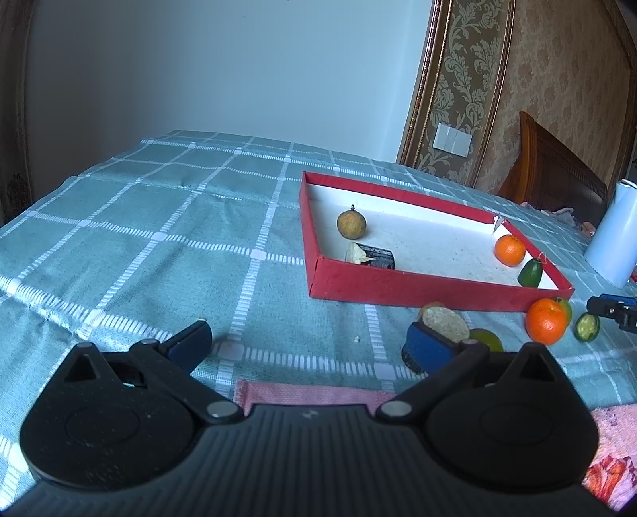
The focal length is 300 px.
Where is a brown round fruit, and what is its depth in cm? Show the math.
Location: (350, 223)
Opposite edges: (342, 212), (361, 236)
Apparent span = sqrt((361 - 342)^2 + (236 - 212)^2) = 31 px
Real span ≈ 2.9 cm
Depth = focal length * real span / apparent span = 300 * 2.9 / 31 = 28.1 cm
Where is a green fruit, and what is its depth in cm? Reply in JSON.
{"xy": [529, 277], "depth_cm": 27.8}
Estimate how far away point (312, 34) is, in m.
0.693
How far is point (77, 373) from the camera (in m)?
0.066
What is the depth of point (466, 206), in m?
0.388
